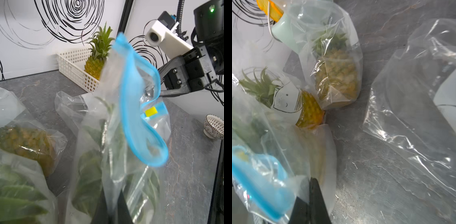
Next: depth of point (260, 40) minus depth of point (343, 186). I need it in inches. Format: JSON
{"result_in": 11.7}
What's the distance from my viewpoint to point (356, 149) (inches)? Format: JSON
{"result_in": 12.0}
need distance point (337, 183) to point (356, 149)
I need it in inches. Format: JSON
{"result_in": 3.2}
